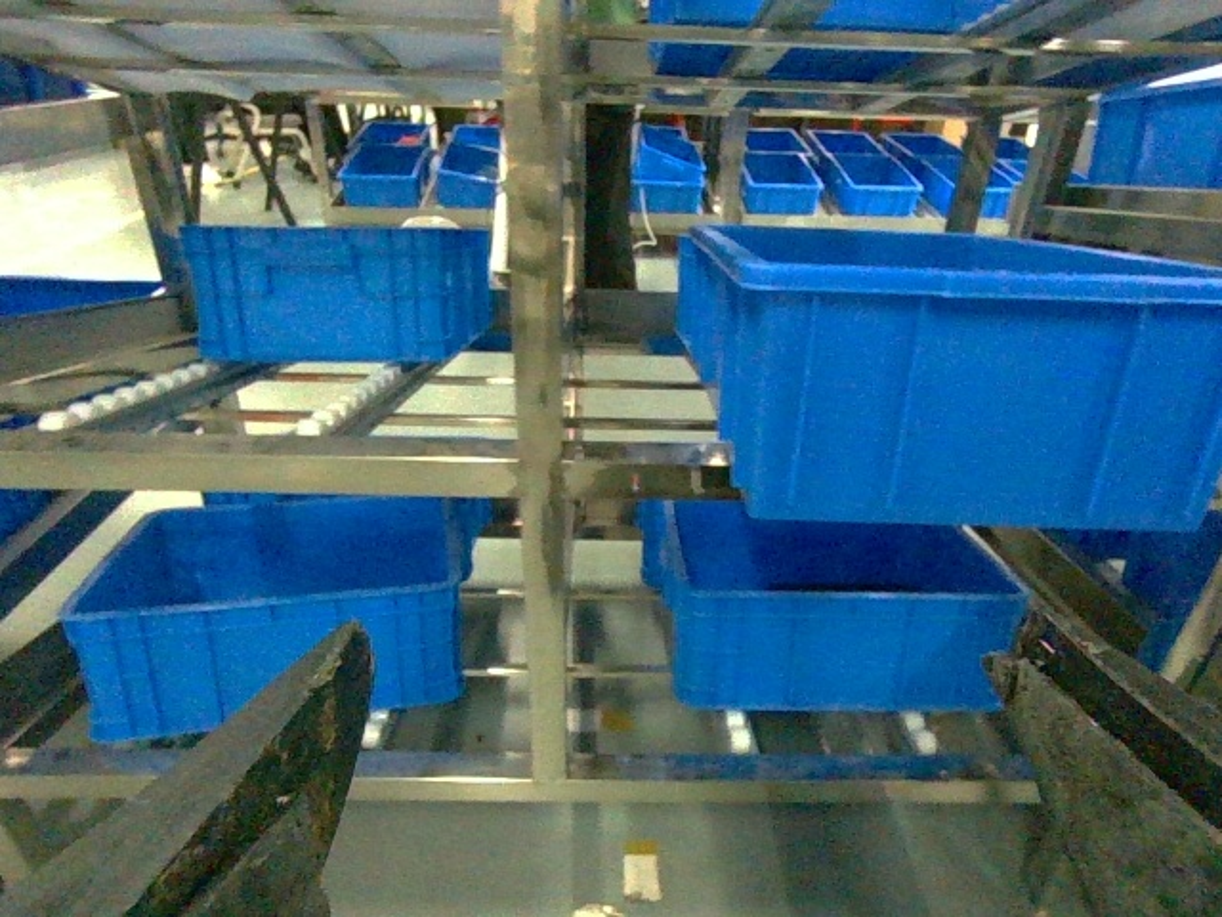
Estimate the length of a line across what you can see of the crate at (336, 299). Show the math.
True size ≈ 15.2 cm
Endpoints: (336, 360), (337, 229)
Size in the image = √((337 - 336)² + (360 - 229)²) = 131 px
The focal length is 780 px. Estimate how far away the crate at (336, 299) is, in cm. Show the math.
Distance from the camera = focal length · true size / size in the image = 780 · 15.2 / 131 = 90.5 cm
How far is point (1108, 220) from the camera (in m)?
1.045
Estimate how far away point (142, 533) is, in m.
1.017
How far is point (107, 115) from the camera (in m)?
1.055
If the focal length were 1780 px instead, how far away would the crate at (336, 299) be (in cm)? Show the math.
Distance from the camera = focal length · true size / size in the image = 1780 · 15.2 / 131 = 206.5 cm
